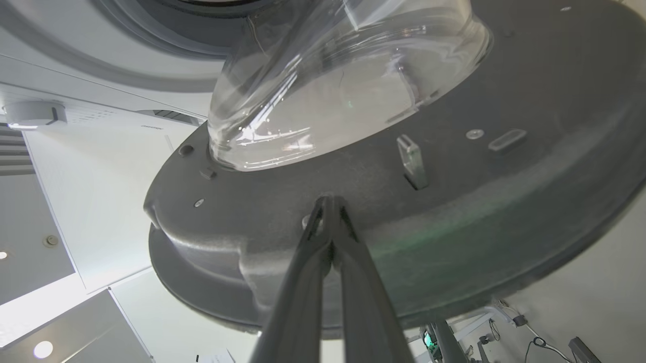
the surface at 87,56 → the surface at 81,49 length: 0.011 metres
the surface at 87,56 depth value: 0.230 metres
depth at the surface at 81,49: 0.220 metres
